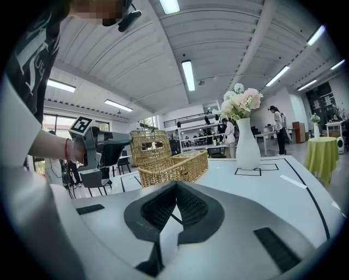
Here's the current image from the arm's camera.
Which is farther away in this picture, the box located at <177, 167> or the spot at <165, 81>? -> the spot at <165, 81>
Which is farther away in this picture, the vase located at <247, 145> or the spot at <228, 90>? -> the spot at <228, 90>
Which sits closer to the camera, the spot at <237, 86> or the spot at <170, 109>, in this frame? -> the spot at <237, 86>
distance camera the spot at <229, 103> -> 24.8 cm
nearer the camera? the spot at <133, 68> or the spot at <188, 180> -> the spot at <188, 180>
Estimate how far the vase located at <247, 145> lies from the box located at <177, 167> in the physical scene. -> 27.7 cm
